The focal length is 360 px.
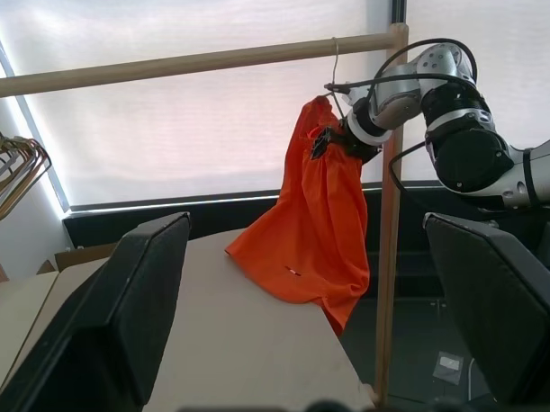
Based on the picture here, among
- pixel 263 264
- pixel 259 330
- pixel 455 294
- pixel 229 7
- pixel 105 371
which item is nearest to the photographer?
pixel 105 371

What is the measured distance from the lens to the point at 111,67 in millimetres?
579

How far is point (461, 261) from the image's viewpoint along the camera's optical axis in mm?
88

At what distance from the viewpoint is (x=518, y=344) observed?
6.7cm

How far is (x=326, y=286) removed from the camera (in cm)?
50.2

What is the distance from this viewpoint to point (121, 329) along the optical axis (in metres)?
0.06

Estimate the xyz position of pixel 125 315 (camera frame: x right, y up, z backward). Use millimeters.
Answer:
(-27, -20, -63)

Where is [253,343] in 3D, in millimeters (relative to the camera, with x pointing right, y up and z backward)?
(-27, -168, -431)

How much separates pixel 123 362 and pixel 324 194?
48.1 cm

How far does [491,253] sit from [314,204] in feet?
1.50

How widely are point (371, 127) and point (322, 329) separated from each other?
27.1cm

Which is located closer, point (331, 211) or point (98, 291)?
point (98, 291)

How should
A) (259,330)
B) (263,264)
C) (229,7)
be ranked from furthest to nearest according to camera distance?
(229,7) → (263,264) → (259,330)

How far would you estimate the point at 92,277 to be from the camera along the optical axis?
2.71 inches

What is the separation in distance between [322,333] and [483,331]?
0.37 m

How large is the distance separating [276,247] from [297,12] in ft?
2.95

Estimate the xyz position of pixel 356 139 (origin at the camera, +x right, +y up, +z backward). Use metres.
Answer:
(0.116, 0.094, -0.504)

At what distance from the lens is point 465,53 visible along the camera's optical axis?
39.5cm

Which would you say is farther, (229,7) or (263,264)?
(229,7)

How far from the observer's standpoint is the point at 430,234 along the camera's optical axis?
108 mm

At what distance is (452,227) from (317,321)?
381 millimetres

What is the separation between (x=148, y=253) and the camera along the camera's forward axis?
75 millimetres

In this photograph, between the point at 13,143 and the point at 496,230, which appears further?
the point at 13,143
